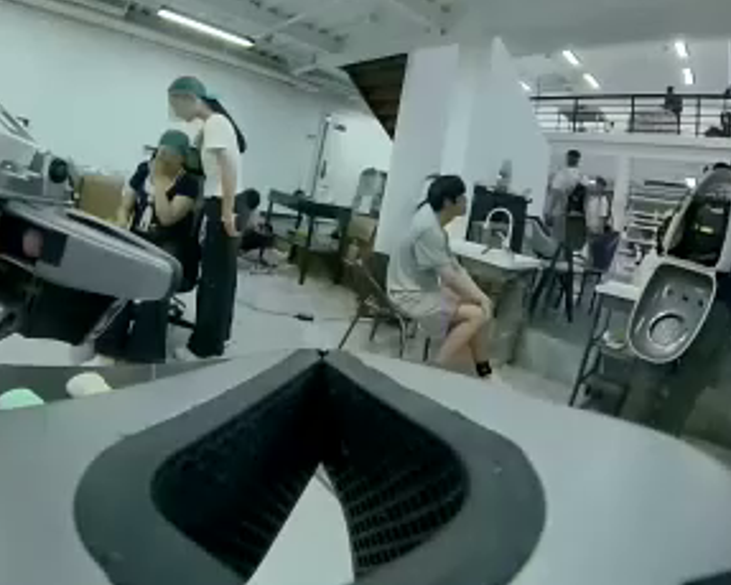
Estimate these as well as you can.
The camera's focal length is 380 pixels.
Measure how far the surface at <248, 103> and the surface at <197, 199> are from each other. Use a full sentence.
The distance of the surface at <248, 103> from the surface at <197, 199> is about 9.5 feet.
So how far is the surface at <108, 146> from the surface at <322, 59>? Use a full sentence.
The actual distance between the surface at <108, 146> and the surface at <322, 59> is close to 9.9 feet.
Give the depth of the surface at <495, 16> relative to the camera. Use a full sentence.
Seen from the camera, the surface at <495, 16> lies at a depth of 8.6 feet.
Please tell me the depth of the surface at <197, 199> as seen from the camera. Use a full sentence.
The picture puts the surface at <197, 199> at a depth of 6.3 feet.
I want the one farther from the camera, the surface at <312, 331> or the surface at <322, 59>. Use a full sentence.
In this photo, of the surface at <312, 331> and the surface at <322, 59>, the more distant one is the surface at <322, 59>.
Give me the direct distance from the surface at <571, 339> to the surface at <495, 16>. Use a full sentence.
The straight-line distance between the surface at <571, 339> and the surface at <495, 16> is 8.7 feet.
Find the depth of the surface at <248, 103>. Answer in a sentence.
The camera's distance to the surface at <248, 103> comes out to 13.5 feet.
how about the surface at <108, 146>, is it farther than 7 feet from the camera
Yes or no?
yes
